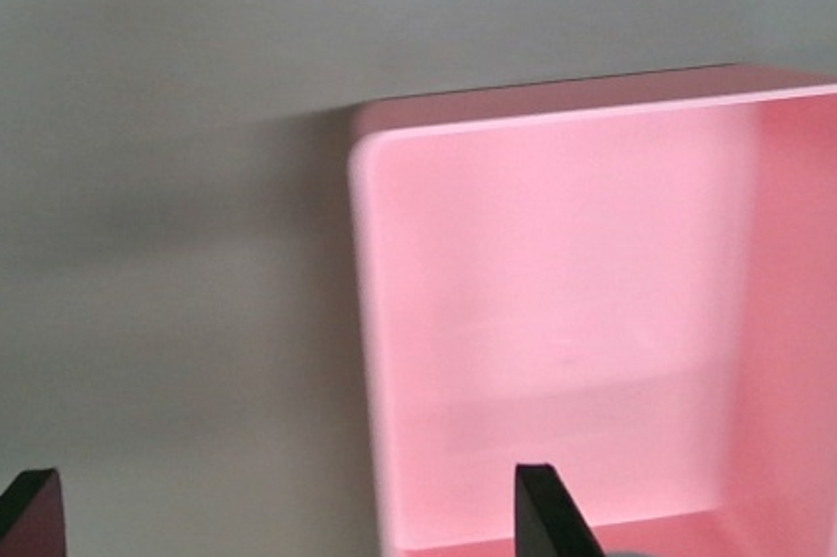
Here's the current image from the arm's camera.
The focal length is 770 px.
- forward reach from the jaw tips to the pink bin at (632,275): 11.0 inches.
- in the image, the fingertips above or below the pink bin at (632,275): Below.
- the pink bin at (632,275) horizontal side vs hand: Right.
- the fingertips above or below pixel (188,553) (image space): Above.
